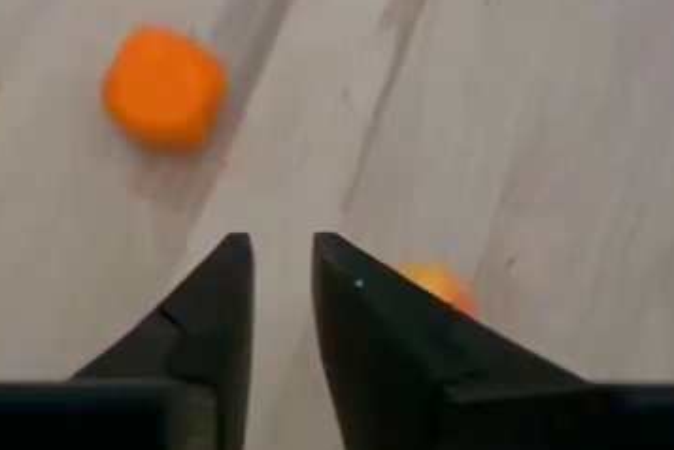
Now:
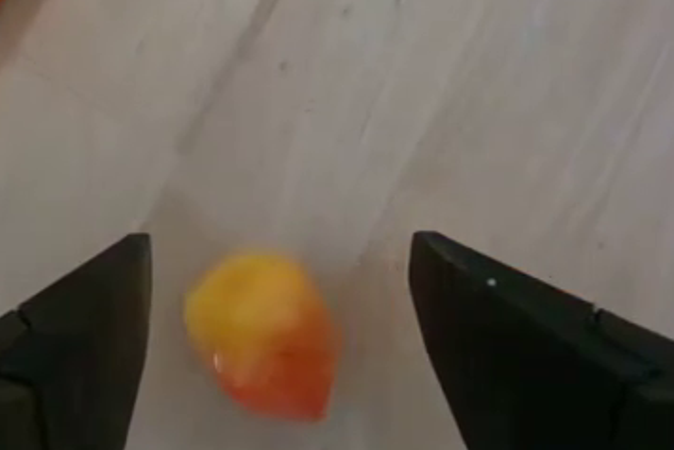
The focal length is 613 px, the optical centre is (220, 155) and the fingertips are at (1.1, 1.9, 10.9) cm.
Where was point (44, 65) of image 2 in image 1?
[244, 169]
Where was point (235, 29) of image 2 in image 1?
[362, 124]
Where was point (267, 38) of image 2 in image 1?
[385, 127]
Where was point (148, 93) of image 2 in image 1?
[314, 176]
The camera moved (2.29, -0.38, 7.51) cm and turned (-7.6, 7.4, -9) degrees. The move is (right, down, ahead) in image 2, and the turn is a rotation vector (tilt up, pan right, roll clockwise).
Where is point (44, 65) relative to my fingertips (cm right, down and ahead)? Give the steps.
Same point in image 1: (244, 169)
Lens distortion: small
Corrected for the turn = (244, 169) rotated by (7.6, -7.4, 9) degrees = (169, 85)
Parallax in x = 169 - 44 = 125 px
Pixels from centre = 169 - 220 = -51 px
Depth = (focal length * move right - pixels from centre * move ahead) / parallax = (613 * 2.29 - (-51) * 7.51) / 125 = (1403.77 - (-383.01)) / 125 = 1786.78 / 125 = 14.3 cm
Right of the camera = (x - centre x) * depth / focal length = (44 - 220) * 14.3 / 613 = -4.1 cm
Down from the camera = (y - centre y) * depth / focal length = (65 - 155) * 14.3 / 613 = -2.1 cm
Offset = (right, down, depth) - fingertips = (-4.1, -2.1, 14.3) - (1.1, 1.9, 10.9) = (-5.2, -4.0, 3.4) cm
Between the fingers? no
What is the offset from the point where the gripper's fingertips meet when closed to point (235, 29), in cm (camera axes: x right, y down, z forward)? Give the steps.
Same point in image 1: (362, 124)
Lens distortion: small
Corrected for the turn = (362, 124) rotated by (7.6, -7.4, 9) degrees = (291, 60)
Parallax in x = 291 - 235 = 56 px
Pixels from centre = 291 - 220 = 71 px
Depth = (focal length * move right - pixels from centre * move ahead) / parallax = (613 * 2.29 - 71 * 7.51) / 56 = (1403.77 - 533.21) / 56 = 870.56 / 56 = 15.5 cm
Right of the camera = (x - centre x) * depth / focal length = (235 - 220) * 15.5 / 613 = 0.4 cm
Down from the camera = (y - centre y) * depth / focal length = (29 - 155) * 15.5 / 613 = -3.2 cm
Offset = (right, down, depth) - fingertips = (0.4, -3.2, 15.5) - (1.1, 1.9, 10.9) = (-0.7, -5.1, 4.6) cm
Between the fingers? no
